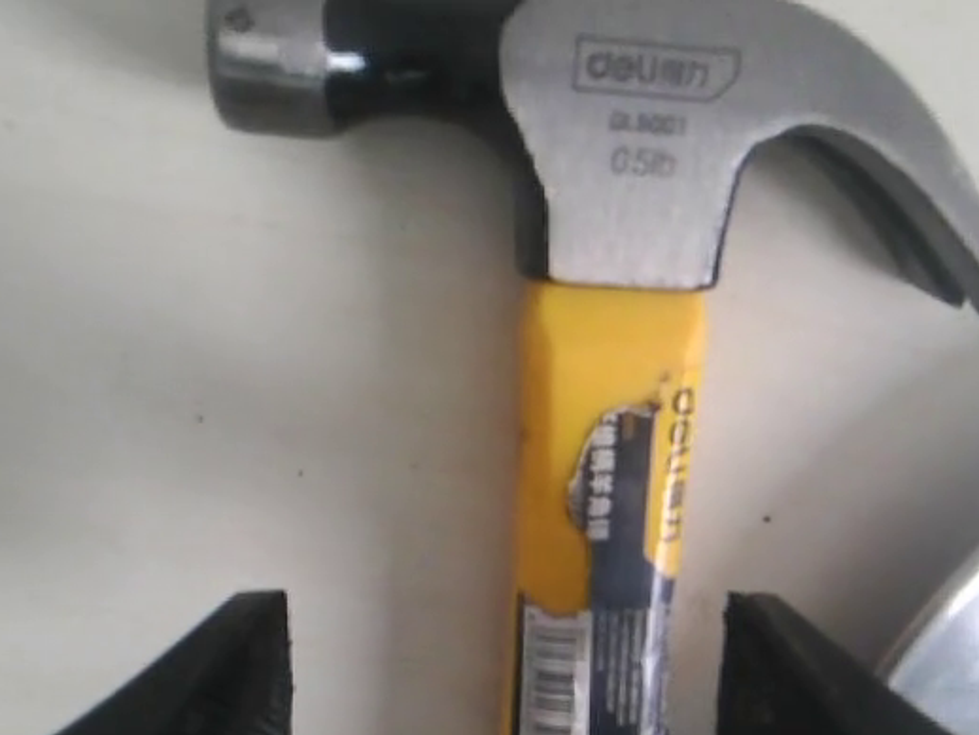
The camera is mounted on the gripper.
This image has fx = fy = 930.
### Is the gripper lined up with the hammer at (628, 112) to within 0.038m? Answer yes or no.
No

### From the jaws, how far left or right is the handle at (611, 354)? Give it in m. Positive means right.
0.012

### In this camera frame, is the handle at (611, 354) above or below where the gripper is pointing, i.e. should it move up or down?
up

### how much further does the gripper need to advance to be level with the handle at (611, 354)
Give it in m.
0.015

